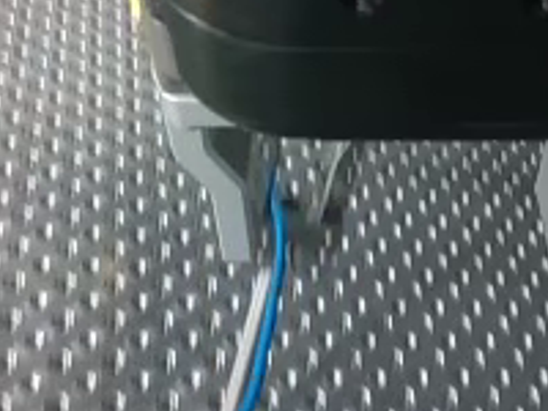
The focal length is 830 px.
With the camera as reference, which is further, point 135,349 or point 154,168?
point 154,168

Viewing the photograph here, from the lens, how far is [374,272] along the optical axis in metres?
0.404

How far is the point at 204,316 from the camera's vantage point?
36.4 cm

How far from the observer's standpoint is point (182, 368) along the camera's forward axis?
1.120 ft

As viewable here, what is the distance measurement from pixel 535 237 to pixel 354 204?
10.4 centimetres

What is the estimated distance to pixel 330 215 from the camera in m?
0.240

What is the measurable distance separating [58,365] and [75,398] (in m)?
0.019

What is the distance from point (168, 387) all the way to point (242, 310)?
5.3cm

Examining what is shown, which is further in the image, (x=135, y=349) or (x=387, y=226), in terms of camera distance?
(x=387, y=226)

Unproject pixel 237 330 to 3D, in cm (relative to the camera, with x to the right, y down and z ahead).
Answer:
(-1.6, 5.4, 36.1)

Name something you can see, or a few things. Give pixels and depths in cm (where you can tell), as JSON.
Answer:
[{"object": "thin post", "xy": [321, 201], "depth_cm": 23.7}, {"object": "blue cable", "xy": [269, 313]}]

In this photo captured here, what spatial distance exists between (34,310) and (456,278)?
0.199m

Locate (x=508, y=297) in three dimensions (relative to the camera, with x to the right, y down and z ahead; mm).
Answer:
(117, 46, 409)

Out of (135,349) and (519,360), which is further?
(519,360)

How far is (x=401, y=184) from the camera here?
0.460 metres

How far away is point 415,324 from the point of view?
0.384m

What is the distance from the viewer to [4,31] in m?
0.492

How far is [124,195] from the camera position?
1.346ft
